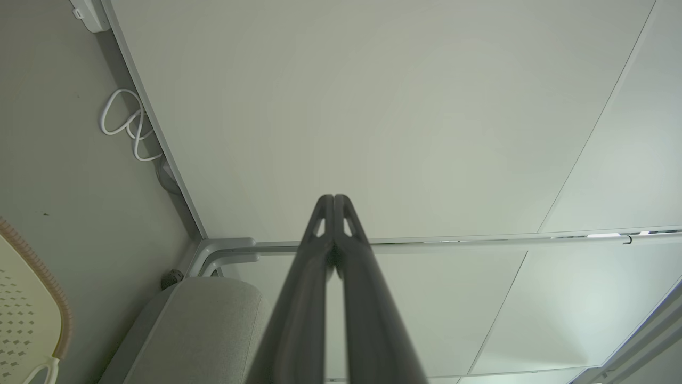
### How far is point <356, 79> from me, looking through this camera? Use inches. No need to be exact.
24

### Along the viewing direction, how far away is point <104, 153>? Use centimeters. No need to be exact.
58

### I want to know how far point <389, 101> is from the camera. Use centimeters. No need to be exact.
65

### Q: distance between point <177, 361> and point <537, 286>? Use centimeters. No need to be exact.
125

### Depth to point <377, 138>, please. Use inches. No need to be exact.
28

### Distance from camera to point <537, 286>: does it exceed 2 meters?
no

